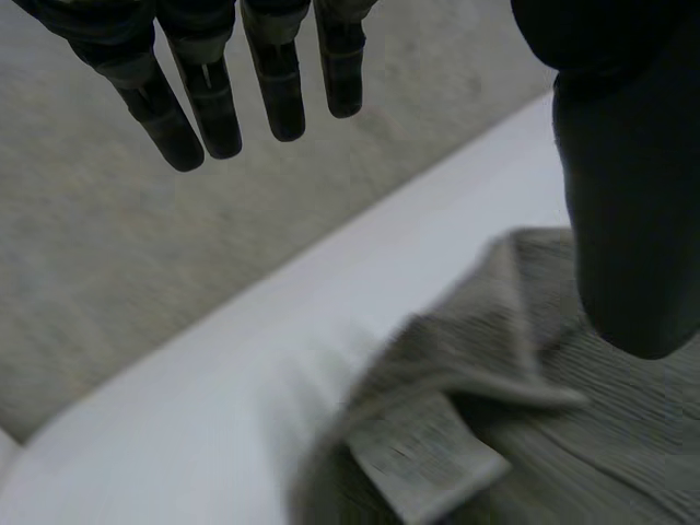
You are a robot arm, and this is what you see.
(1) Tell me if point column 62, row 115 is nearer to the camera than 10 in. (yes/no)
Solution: No
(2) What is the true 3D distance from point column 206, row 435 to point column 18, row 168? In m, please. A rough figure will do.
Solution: 0.38 m
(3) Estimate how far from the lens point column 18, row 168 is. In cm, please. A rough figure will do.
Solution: 47 cm
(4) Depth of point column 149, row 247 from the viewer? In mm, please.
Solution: 538 mm
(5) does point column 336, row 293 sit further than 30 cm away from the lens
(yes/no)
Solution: Yes
